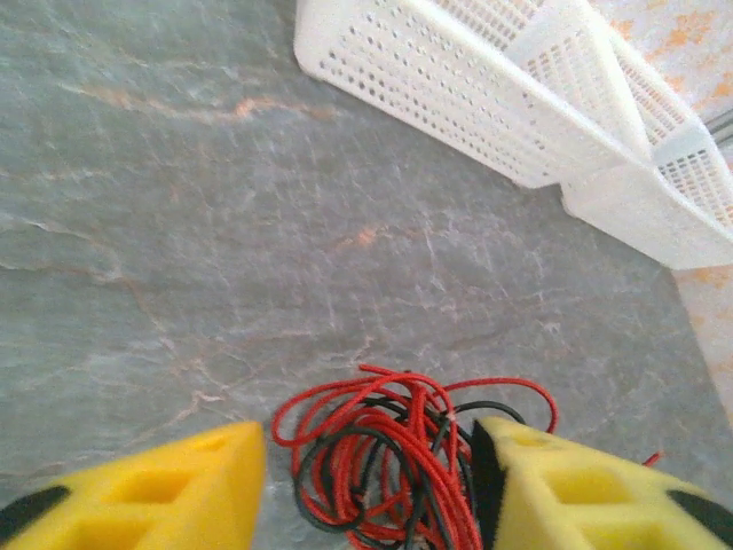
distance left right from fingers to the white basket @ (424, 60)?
37 mm right.
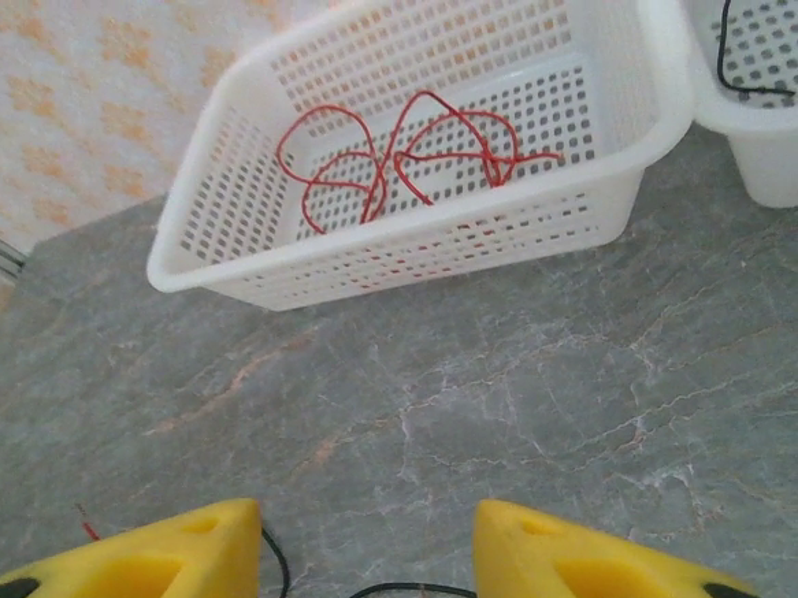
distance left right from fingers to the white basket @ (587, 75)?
168 mm right.
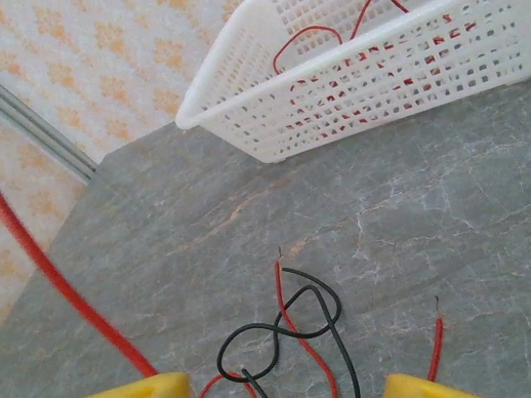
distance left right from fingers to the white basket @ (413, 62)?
94 mm right.
